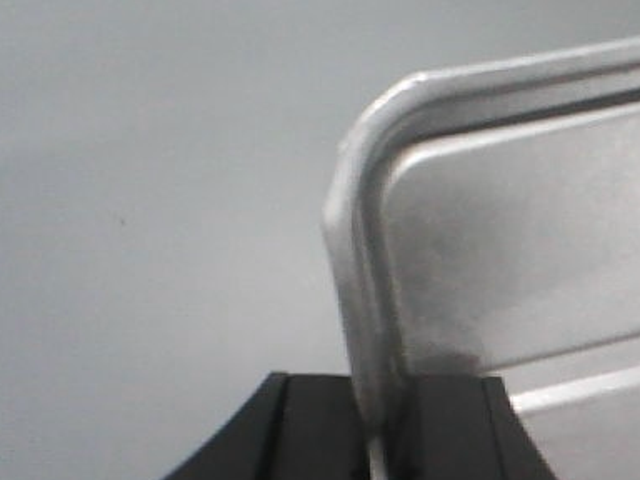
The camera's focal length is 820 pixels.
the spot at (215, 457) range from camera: 9.1cm
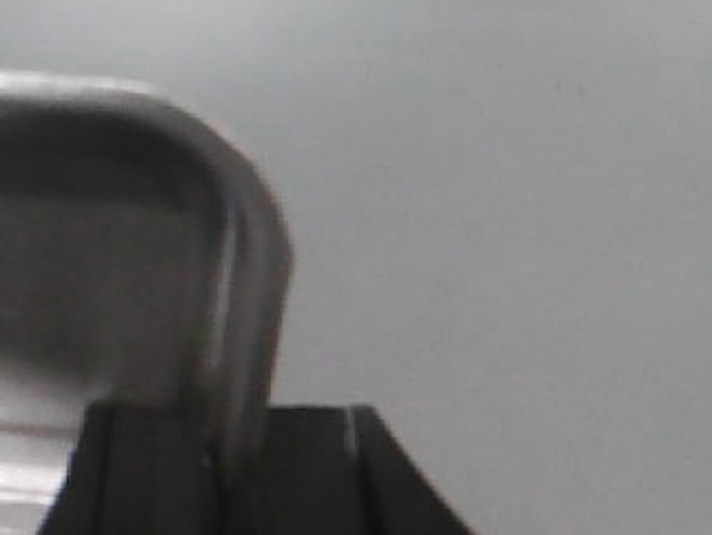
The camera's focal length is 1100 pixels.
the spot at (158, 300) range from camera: 13.3cm
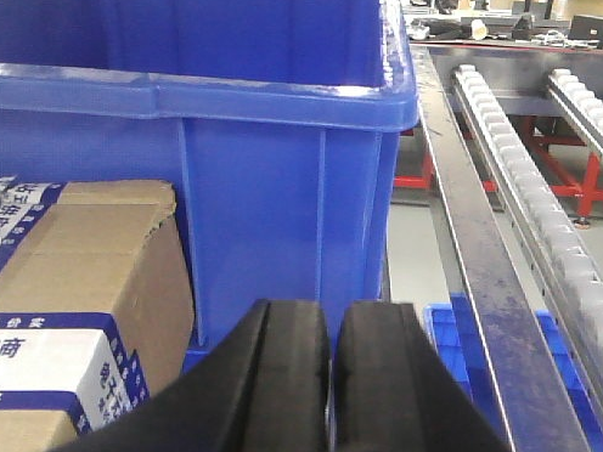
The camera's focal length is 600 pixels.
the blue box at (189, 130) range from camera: 29.1cm
